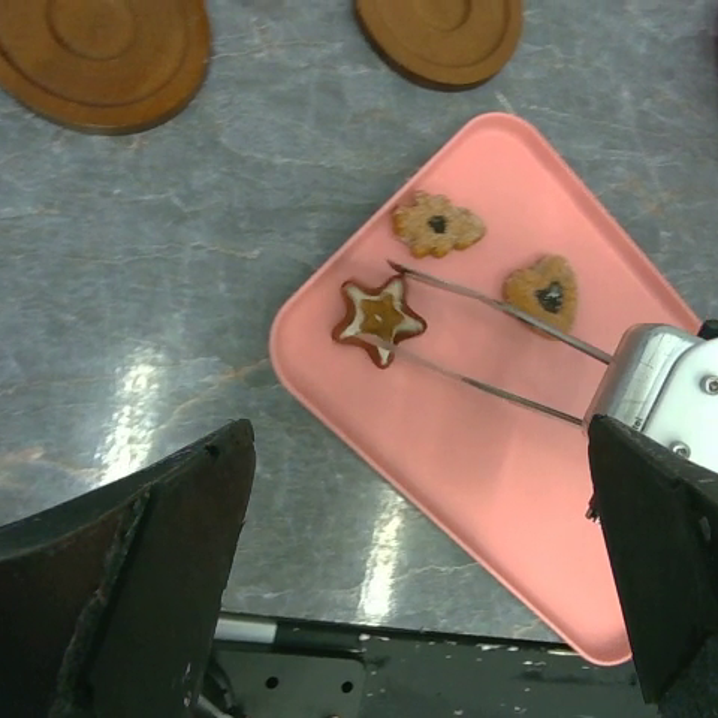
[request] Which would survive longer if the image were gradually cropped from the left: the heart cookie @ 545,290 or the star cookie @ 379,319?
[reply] the heart cookie
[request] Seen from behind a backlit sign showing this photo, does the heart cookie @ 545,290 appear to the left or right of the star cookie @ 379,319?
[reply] left
